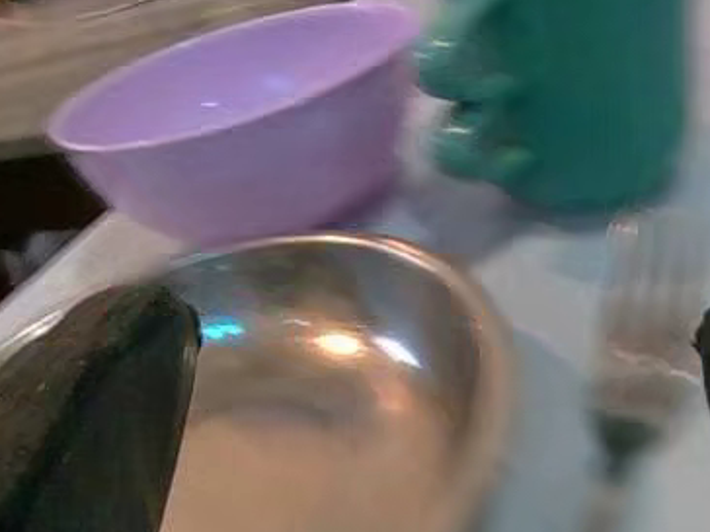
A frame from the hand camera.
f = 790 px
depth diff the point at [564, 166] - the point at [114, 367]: 14.4 centimetres.
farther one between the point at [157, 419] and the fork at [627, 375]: The fork at [627, 375].
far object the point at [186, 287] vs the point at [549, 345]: The point at [186, 287].
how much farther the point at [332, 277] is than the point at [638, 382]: 4.2 centimetres.
